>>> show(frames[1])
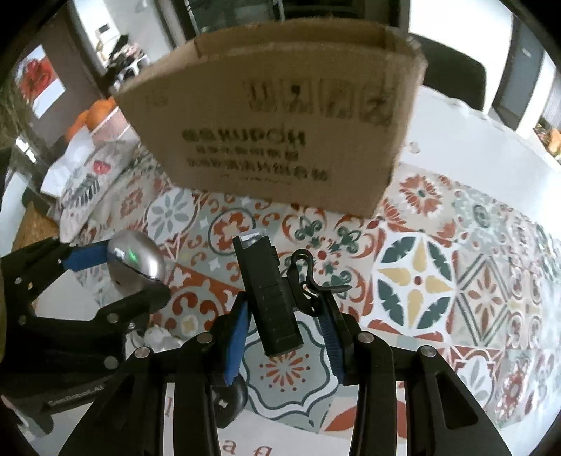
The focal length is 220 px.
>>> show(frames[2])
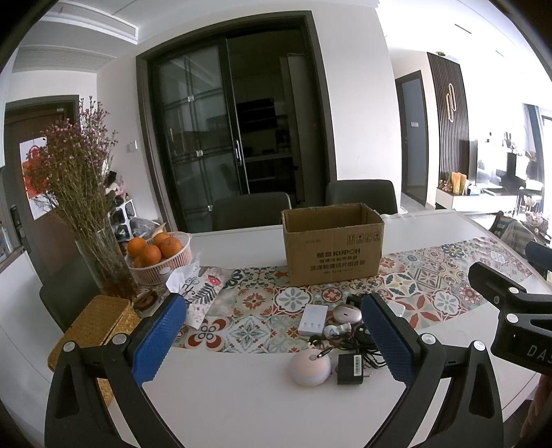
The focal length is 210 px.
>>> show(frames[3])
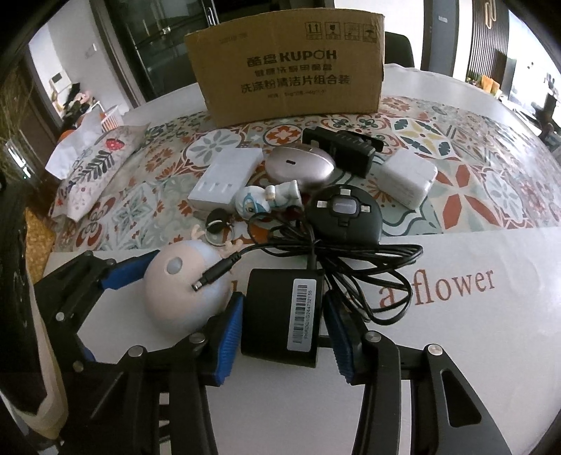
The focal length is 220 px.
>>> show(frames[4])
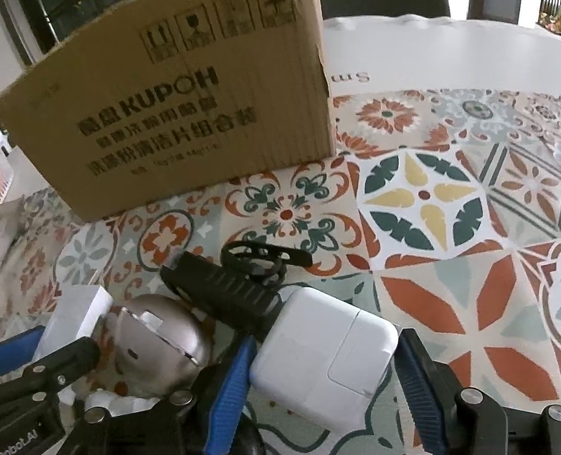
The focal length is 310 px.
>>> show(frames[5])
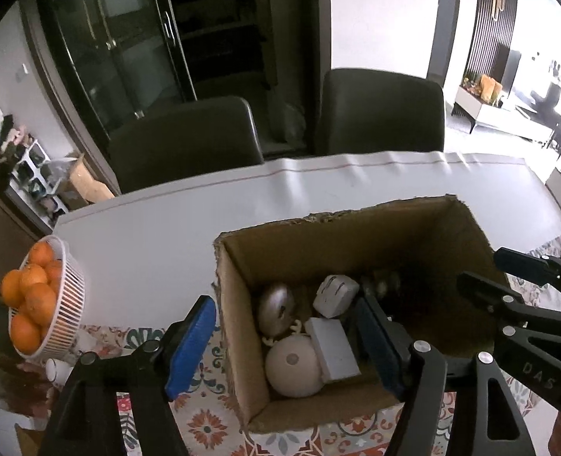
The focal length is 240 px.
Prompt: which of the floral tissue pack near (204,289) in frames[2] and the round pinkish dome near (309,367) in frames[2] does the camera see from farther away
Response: floral tissue pack

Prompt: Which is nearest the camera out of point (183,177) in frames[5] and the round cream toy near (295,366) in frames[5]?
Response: round cream toy near (295,366) in frames[5]

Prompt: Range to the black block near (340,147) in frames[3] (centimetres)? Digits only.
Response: 17.7

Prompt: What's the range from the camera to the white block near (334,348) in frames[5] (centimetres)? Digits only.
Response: 22.2

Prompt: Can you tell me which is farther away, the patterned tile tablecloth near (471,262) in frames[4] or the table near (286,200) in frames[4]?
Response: table

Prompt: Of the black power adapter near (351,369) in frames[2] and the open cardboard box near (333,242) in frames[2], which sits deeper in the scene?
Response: open cardboard box

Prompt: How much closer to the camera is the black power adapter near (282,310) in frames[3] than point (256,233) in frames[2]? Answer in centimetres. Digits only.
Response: 73.2

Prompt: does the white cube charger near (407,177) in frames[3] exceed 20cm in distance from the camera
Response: no

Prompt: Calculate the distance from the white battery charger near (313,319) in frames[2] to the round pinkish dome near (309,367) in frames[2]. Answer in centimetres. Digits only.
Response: 12.3

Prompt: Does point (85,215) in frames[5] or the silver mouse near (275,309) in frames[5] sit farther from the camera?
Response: point (85,215) in frames[5]

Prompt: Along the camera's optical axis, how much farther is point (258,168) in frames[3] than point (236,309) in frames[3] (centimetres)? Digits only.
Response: 11.1

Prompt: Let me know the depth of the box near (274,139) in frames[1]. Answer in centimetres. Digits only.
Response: 13.5

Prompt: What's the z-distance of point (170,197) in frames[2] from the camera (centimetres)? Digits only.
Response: 183.1

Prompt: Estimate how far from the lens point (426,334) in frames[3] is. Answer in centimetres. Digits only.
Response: 11.2

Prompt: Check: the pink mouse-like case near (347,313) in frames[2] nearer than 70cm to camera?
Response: yes

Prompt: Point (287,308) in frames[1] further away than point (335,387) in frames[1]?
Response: no

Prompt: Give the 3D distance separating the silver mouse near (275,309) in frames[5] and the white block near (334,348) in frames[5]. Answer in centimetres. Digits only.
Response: 7.6

